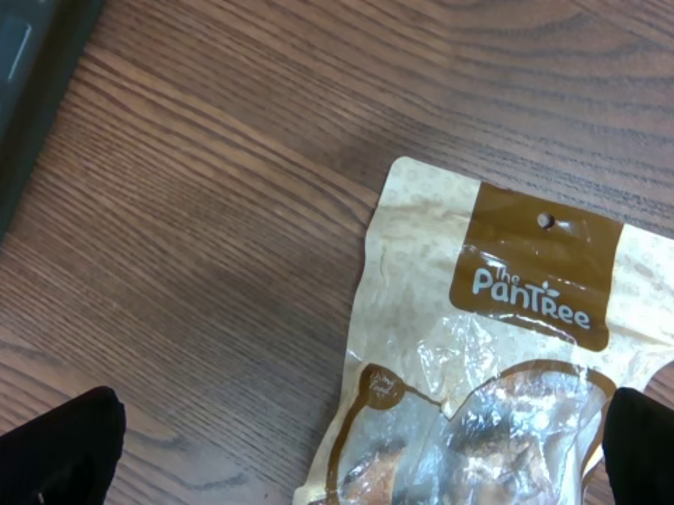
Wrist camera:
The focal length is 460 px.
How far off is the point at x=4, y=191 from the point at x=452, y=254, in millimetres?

around 234 millimetres

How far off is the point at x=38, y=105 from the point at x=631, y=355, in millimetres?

around 307 millimetres

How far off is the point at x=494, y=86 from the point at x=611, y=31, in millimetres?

around 59 millimetres

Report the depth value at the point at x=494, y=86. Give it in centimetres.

around 21.8 centimetres

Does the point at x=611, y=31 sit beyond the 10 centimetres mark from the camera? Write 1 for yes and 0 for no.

1

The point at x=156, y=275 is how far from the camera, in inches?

around 9.7 inches

